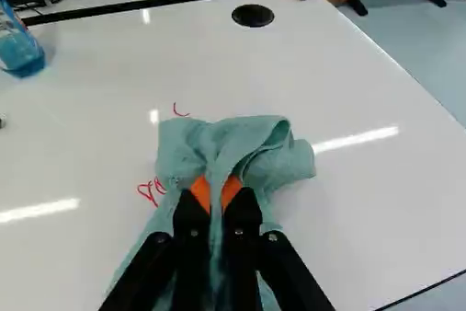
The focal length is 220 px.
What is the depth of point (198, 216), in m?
0.130
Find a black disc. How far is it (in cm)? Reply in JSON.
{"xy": [252, 16], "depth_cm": 46.6}
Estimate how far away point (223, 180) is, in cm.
15.2
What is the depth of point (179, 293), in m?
0.095
